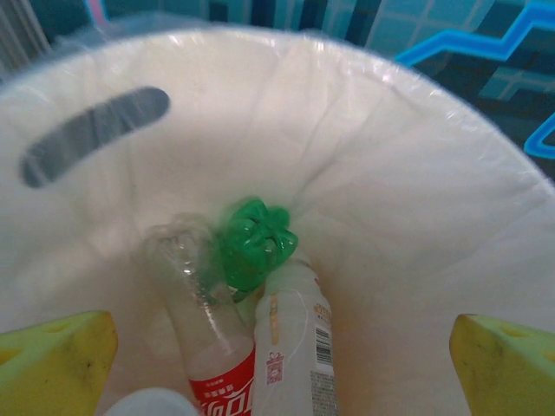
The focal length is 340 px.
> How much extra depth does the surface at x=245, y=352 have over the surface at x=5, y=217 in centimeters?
12.5
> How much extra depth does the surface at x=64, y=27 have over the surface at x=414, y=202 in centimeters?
10.5
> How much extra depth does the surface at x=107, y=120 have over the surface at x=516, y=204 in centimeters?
2.6
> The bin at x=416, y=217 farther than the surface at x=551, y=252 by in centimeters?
6.8
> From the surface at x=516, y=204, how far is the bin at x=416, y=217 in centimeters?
6.0
